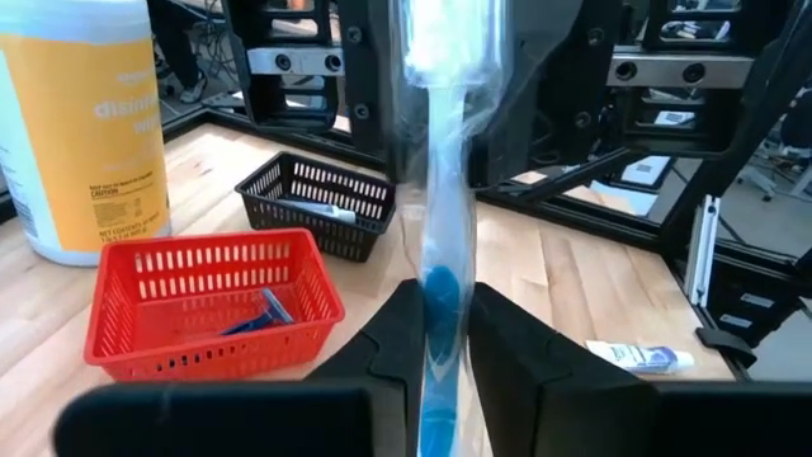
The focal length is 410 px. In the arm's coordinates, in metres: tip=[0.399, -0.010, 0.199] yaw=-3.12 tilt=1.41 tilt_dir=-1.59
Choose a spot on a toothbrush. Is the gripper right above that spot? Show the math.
Toothbrush: pixel (442, 191)
Going straight down, the gripper lands at: (447, 304)
Error right in the image ~ -0.010 m
Error up in the image ~ 0.002 m
Image right, in the arm's axes = (cos(yaw), sin(yaw)) = (cos(-3.12), sin(-3.12)) = (-1.000, -0.022)
Image up, in the arm's axes = (-sin(yaw), cos(yaw)) = (0.022, -1.000)
Move = error right * image right + error up * image up = -0.010 * (-1.000, -0.022) + 0.002 * (0.022, -1.000) = (0.010, -0.002) m
Target = tip + move = (0.399, -0.010) + (0.010, -0.002) = (0.409, -0.012) m
Distance to move = sqrt(0.010**2 + (-0.002)**2) = 0.010 m
Lined up (within 0.02 m)? 0.010 < 0.02, so yes
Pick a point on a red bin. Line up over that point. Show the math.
Red bin: pixel (203, 305)
Going straight down, the gripper lands at: (447, 304)
Error right in the image ~ -0.139 m
Error up in the image ~ 0.180 m
Image right, in the arm's axes = (cos(yaw), sin(yaw)) = (cos(-3.12), sin(-3.12)) = (-1.000, -0.022)
Image up, in the arm's axes = (-sin(yaw), cos(yaw)) = (0.022, -1.000)
Move = error right * image right + error up * image up = -0.139 * (-1.000, -0.022) + 0.180 * (0.022, -1.000) = (0.143, -0.177) m
Target = tip + move = (0.399, -0.010) + (0.143, -0.177) = (0.542, -0.187) m
Distance to move = sqrt(0.143**2 + (-0.177)**2) = 0.228 m
Already lined up (within 0.02 m)? 0.228 >= 0.02, so no
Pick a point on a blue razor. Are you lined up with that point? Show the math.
Blue razor: pixel (274, 309)
Going straight down, the gripper lands at: (447, 304)
Error right in the image ~ -0.080 m
Error up in the image ~ 0.174 m
Image right, in the arm's axes = (cos(yaw), sin(yaw)) = (cos(-3.12), sin(-3.12)) = (-1.000, -0.022)
Image up, in the arm's axes = (-sin(yaw), cos(yaw)) = (0.022, -1.000)
Move = error right * image right + error up * image up = -0.080 * (-1.000, -0.022) + 0.174 * (0.022, -1.000) = (0.084, -0.172) m
Target = tip + move = (0.399, -0.010) + (0.084, -0.172) = (0.483, -0.182) m
Distance to move = sqrt(0.084**2 + (-0.172)**2) = 0.191 m
Lined up (within 0.02 m)? 0.191 >= 0.02, so no
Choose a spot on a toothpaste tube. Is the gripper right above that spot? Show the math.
Toothpaste tube: pixel (641, 358)
Going straight down, the gripper lands at: (447, 304)
Error right in the image ~ 0.263 m
Error up in the image ~ 0.198 m, after correcting for the viewing angle (in raw pixels, the point is below the landing spot)
Image right, in the arm's axes = (cos(yaw), sin(yaw)) = (cos(-3.12), sin(-3.12)) = (-1.000, -0.022)
Image up, in the arm's axes = (-sin(yaw), cos(yaw)) = (0.022, -1.000)
Move = error right * image right + error up * image up = 0.263 * (-1.000, -0.022) + 0.198 * (0.022, -1.000) = (-0.259, -0.204) m
Target = tip + move = (0.399, -0.010) + (-0.259, -0.204) = (0.140, -0.214) m
Distance to move = sqrt((-0.259)**2 + (-0.204)**2) = 0.330 m
Lined up (within 0.02 m)? 0.330 >= 0.02, so no
